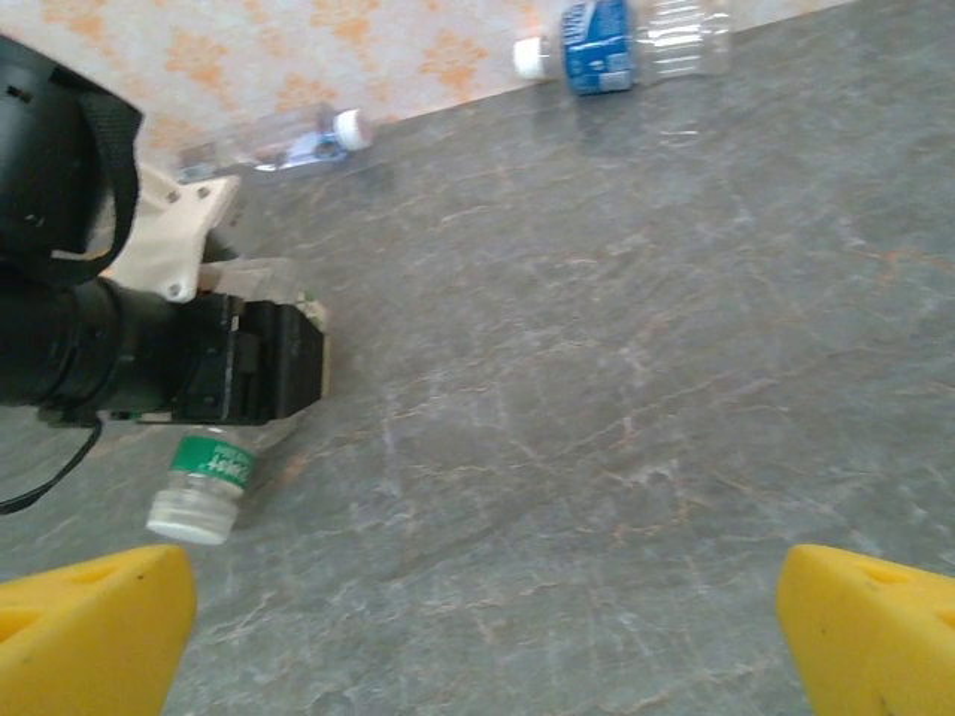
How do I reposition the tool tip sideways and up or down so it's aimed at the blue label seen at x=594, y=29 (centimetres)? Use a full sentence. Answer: To line the gripper up with the blue label seen at x=594, y=29, it should move 8.1 centimetres right and 10.0 centimetres up.
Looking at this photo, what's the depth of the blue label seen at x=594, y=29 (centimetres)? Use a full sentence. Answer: In camera coordinates, the blue label seen at x=594, y=29 has a depth of 42.3 centimetres.
